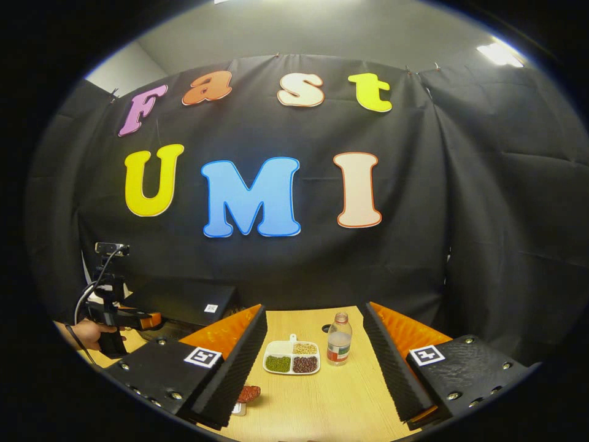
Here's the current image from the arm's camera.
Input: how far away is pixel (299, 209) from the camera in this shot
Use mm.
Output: It's 641 mm away.
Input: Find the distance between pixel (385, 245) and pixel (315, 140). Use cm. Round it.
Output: About 48 cm apart.
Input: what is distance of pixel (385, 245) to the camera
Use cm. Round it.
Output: Approximately 65 cm.
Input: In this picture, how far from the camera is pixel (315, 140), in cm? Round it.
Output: That's 61 cm.
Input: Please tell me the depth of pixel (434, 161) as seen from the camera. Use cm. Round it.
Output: Pixel (434, 161) sits about 56 cm away.
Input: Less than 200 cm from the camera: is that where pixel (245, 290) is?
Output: Yes.
